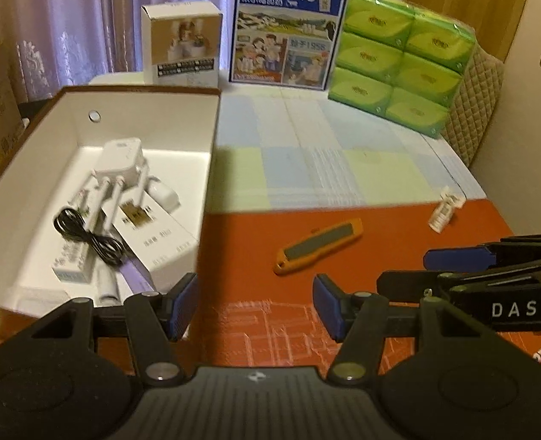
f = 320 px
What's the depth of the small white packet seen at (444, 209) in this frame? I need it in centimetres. 44.9 cm.
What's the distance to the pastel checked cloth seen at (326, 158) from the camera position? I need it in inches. 20.9 in.
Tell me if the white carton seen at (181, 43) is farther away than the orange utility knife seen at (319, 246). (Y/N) Y.
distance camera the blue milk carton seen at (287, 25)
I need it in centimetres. 57.2 cm.
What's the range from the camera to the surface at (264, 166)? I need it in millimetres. 495 mm.
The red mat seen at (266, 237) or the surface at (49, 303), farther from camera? The red mat seen at (266, 237).
